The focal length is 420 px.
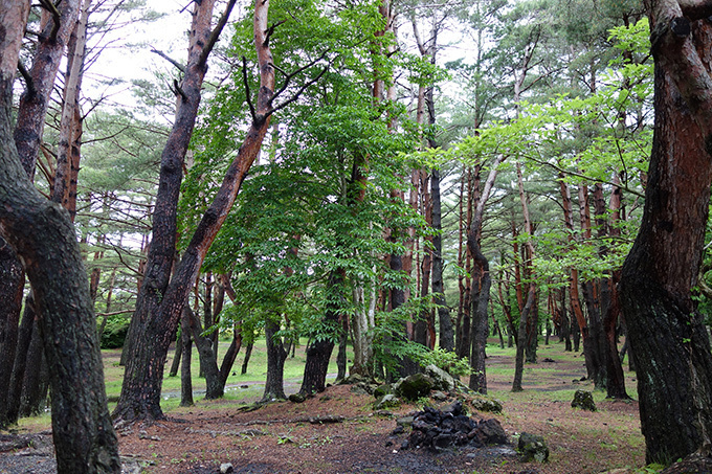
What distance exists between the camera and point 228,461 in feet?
14.7

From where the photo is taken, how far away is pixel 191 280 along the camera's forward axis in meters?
6.21

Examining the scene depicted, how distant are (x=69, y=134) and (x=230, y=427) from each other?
6.05 metres

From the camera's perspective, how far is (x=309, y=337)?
783cm

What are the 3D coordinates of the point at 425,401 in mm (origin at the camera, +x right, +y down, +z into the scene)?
(1132, 2673, 6828)

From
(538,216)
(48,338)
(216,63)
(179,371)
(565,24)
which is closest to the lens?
(48,338)

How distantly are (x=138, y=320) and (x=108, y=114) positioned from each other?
1230 centimetres

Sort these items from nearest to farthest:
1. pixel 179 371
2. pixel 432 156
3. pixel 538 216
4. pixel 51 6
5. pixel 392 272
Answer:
pixel 51 6
pixel 432 156
pixel 392 272
pixel 538 216
pixel 179 371

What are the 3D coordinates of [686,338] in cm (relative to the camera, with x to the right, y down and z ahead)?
(286, 88, 364)

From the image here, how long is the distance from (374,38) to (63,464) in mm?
8132

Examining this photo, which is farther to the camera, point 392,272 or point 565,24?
point 565,24

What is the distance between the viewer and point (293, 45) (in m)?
8.55

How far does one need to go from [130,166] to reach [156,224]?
8.58 meters

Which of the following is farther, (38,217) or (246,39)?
(246,39)

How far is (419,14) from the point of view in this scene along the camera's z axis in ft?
41.9

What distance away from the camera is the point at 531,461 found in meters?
4.42

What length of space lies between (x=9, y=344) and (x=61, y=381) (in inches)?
222

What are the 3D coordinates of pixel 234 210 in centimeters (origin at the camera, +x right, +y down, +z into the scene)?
(-252, -54, 868)

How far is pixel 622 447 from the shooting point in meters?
5.24

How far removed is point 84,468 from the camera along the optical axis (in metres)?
2.57

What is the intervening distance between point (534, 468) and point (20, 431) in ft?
25.9

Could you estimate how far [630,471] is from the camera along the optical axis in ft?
11.7

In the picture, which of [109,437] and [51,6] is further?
[51,6]
